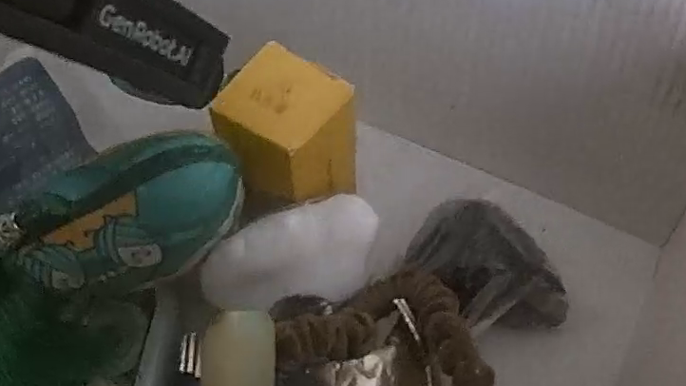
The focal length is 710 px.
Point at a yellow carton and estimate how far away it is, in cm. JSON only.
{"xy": [291, 136], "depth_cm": 18.9}
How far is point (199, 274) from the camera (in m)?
0.215
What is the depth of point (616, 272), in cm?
22.7
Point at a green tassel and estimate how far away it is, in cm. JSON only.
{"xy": [9, 354], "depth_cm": 20.7}
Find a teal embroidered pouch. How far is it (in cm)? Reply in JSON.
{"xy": [123, 221], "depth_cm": 18.4}
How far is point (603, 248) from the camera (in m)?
0.233
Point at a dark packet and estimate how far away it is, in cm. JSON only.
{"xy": [486, 259], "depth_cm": 19.5}
